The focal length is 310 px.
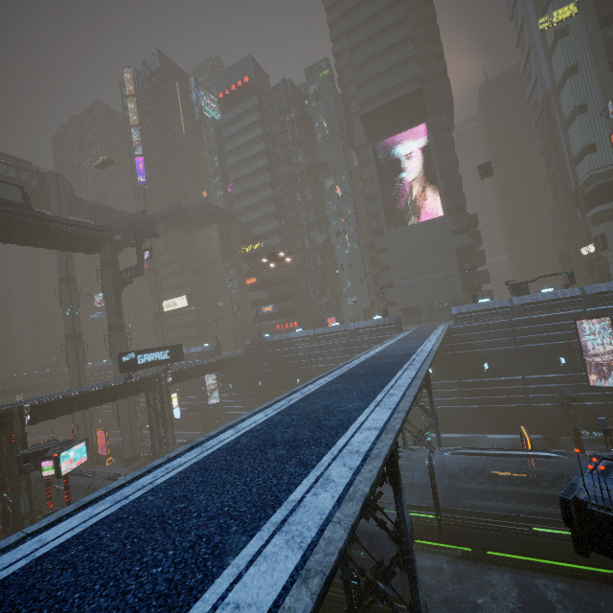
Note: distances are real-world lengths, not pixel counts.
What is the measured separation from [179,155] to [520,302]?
246 feet

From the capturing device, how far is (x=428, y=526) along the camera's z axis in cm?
1941

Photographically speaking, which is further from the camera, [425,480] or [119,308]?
[119,308]

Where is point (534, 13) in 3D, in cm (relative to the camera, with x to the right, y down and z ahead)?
(3871, -4958, 5194)

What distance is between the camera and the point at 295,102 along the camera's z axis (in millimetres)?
58281

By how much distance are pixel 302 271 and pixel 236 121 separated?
107ft

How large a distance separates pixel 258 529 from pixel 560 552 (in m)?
21.8

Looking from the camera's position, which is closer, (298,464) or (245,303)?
(298,464)

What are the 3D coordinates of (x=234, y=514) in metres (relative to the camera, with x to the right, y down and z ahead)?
(-1.01, 2.90, 4.27)

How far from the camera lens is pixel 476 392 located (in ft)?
110

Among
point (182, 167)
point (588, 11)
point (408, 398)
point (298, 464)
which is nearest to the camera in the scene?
point (298, 464)

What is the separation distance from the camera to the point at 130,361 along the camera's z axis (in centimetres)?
3086

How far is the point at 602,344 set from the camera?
28719 millimetres

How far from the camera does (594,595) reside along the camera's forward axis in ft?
50.6

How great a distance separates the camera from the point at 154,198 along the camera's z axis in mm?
69875

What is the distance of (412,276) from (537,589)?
3654 cm

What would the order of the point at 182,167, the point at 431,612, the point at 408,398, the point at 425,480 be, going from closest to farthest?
the point at 408,398 → the point at 431,612 → the point at 425,480 → the point at 182,167

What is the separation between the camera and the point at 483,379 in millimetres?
33125

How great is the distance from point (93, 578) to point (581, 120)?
65874 millimetres

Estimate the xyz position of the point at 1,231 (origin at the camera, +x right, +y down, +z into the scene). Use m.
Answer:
(-29.53, -7.28, 29.67)

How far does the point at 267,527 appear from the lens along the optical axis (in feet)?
12.7

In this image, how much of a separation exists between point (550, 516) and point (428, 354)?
11944 mm
